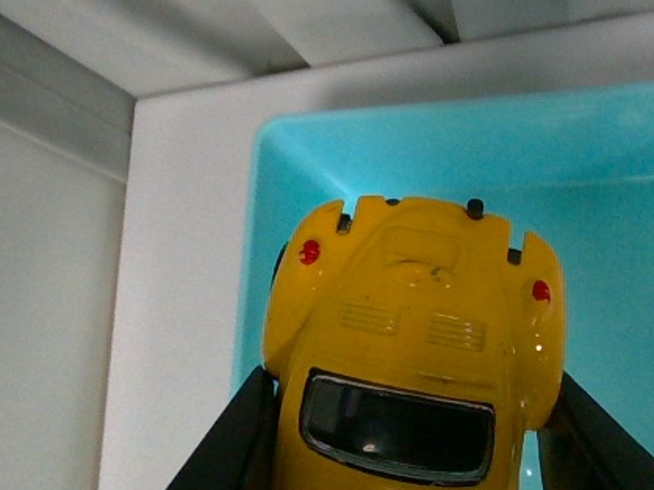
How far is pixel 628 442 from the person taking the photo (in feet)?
0.252

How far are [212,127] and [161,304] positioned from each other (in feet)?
0.418

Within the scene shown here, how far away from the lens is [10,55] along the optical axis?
37.2 centimetres

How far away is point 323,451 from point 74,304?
0.376m

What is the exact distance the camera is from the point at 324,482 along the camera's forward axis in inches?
3.15

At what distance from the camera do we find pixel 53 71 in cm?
40.1

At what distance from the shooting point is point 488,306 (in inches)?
3.20

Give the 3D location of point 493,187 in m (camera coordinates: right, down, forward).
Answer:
(0.094, -0.033, 0.352)

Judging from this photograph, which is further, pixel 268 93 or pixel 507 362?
pixel 268 93

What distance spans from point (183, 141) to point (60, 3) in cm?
13.7

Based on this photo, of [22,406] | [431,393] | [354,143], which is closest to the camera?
[431,393]

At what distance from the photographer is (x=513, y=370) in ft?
0.265

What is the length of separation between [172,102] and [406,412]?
417 millimetres

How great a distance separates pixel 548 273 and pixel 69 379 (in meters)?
0.389

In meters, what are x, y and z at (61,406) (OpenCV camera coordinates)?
(-0.171, 0.104, 0.404)

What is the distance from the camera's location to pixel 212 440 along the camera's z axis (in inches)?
3.00

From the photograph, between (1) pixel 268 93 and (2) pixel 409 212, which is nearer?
(2) pixel 409 212

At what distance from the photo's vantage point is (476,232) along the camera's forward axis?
0.087 m

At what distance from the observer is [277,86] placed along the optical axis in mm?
425

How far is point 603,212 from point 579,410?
279 mm

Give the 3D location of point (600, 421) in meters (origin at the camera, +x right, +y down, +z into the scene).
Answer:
(0.035, 0.023, 0.080)

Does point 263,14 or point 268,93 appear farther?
point 268,93

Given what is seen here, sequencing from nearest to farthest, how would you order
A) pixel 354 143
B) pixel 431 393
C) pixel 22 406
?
pixel 431 393, pixel 354 143, pixel 22 406
